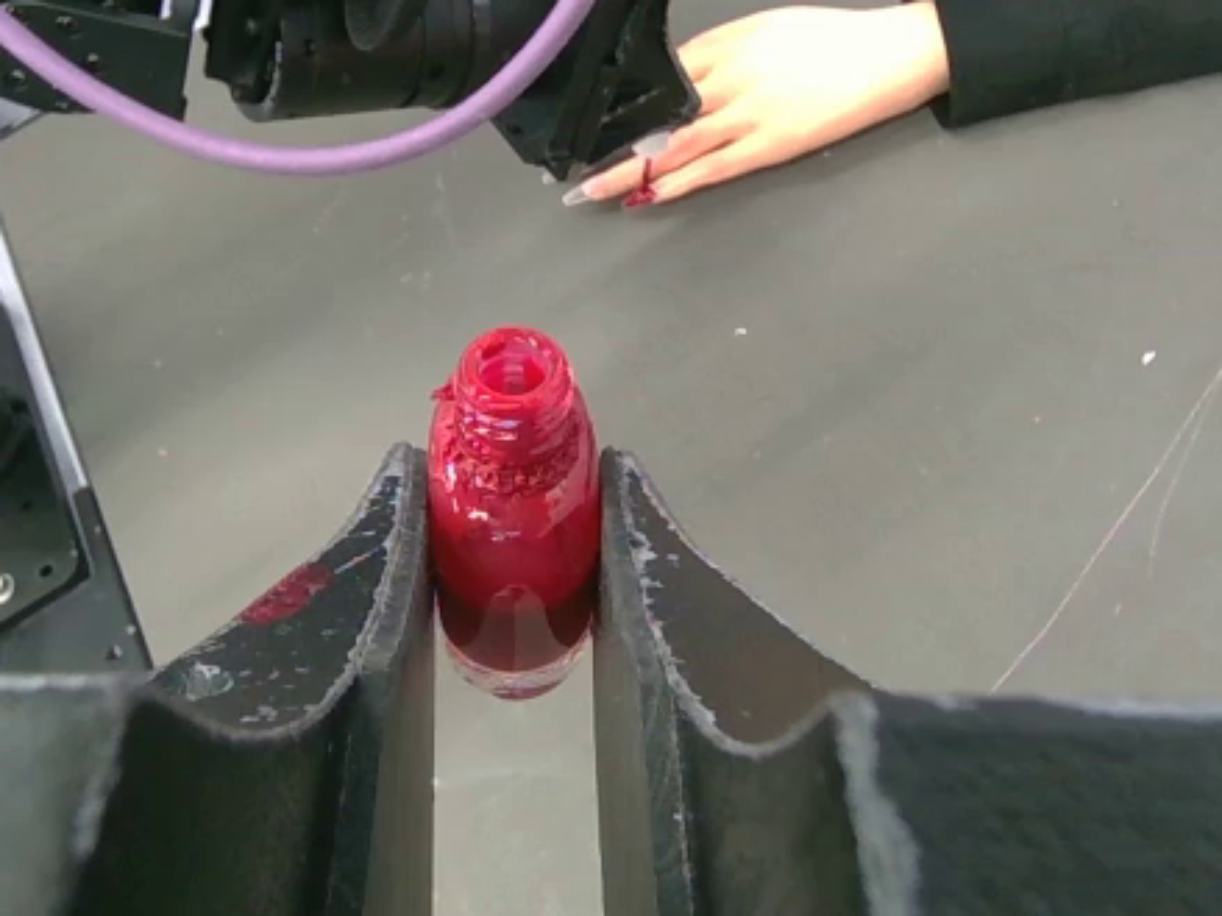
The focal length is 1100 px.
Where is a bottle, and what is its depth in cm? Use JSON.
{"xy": [510, 444], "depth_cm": 11.6}
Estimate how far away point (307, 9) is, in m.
0.316
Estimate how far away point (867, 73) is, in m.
0.499
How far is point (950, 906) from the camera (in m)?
0.036
